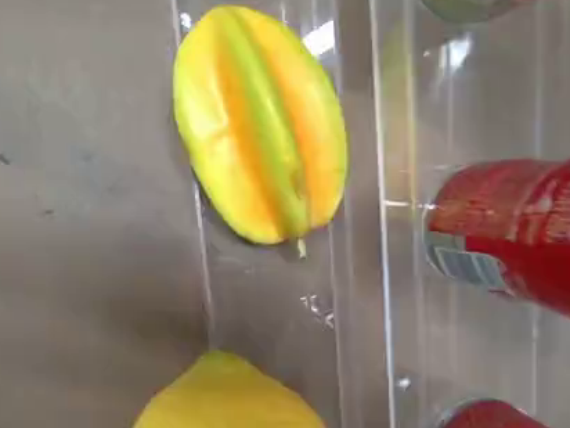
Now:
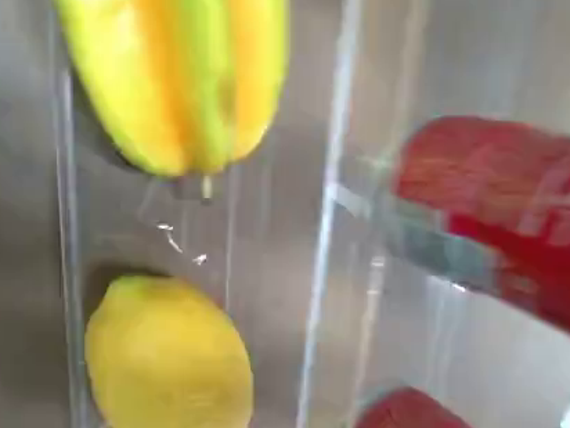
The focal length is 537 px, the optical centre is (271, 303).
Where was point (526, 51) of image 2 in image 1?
out of view
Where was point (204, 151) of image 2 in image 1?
[290, 222]
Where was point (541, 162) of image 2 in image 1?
[521, 185]
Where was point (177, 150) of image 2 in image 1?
[273, 224]
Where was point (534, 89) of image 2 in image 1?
out of view
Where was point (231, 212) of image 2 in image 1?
[331, 268]
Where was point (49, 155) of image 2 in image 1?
[191, 242]
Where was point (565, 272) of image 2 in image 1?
[539, 263]
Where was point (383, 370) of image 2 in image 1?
hidden
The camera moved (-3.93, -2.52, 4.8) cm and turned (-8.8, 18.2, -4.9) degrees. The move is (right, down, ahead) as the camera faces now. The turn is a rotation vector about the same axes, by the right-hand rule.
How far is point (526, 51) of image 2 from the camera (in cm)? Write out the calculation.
In image 1: out of view, so can't triangulate
Depth ≈ 28.5 cm
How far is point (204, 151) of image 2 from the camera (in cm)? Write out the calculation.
In image 1: (290, 222)
Lens distortion: small
With the camera's turn undone = (290, 222) rotated by (8.8, -18.2, 4.9) degrees = (124, 124)
Parallax in x = 124 − 204 = -80 px
Pixels from centre = 124 − 271 = -147 px
Depth = (focal length × move right − pixels from centre × move ahead) / parallax = (537 × (-3.93) − (-147) × 4.8) / (-80) = (-2110.41 − (-705.6)) / (-80) = -1404.81 / (-80) = 17.6 cm
